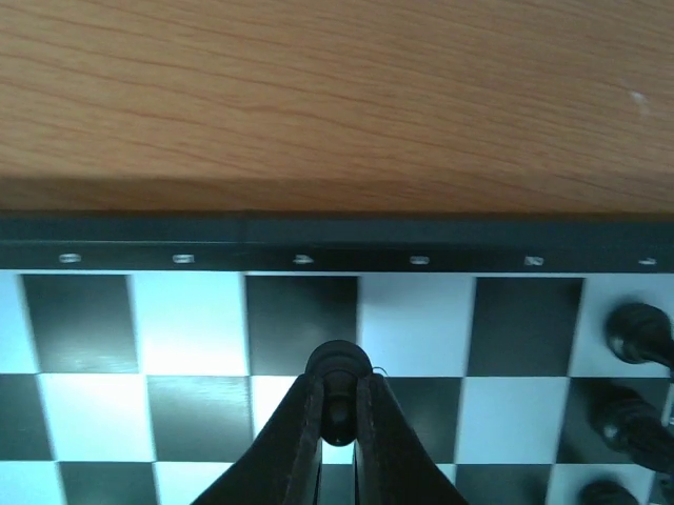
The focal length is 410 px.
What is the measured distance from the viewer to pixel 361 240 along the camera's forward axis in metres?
0.11

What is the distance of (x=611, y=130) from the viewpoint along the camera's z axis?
0.12 m

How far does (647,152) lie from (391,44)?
0.08 m

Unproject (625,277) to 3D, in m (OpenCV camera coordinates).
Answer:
(0.081, 0.007, 0.114)

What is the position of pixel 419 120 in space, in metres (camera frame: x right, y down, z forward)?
(0.024, -0.038, 0.119)

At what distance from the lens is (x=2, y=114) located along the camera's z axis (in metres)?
0.12

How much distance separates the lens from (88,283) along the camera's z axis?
115 mm

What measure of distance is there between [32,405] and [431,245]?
0.13 metres

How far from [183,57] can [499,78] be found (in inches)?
3.51

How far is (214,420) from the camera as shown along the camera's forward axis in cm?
12.7

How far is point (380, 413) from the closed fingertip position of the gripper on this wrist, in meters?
0.03

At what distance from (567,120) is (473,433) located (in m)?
0.10

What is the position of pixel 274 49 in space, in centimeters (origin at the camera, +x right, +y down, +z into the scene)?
(-1.8, -5.6, 11.4)

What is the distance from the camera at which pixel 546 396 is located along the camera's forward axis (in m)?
0.12

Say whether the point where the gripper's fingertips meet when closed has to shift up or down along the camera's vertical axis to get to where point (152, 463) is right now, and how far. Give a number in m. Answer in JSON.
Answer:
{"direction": "down", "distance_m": 0.034}

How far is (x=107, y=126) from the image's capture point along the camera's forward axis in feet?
0.39

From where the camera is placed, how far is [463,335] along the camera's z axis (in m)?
0.12

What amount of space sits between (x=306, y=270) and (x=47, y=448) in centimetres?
10.3

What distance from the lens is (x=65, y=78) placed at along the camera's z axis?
116 mm

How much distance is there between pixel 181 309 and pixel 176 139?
50 millimetres

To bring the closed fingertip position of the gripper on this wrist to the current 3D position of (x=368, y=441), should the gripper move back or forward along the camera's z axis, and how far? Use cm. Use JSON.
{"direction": "back", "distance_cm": 3.3}

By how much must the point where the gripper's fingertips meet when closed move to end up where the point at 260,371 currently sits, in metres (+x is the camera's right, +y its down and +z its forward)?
(-0.024, 0.002, 0.027)
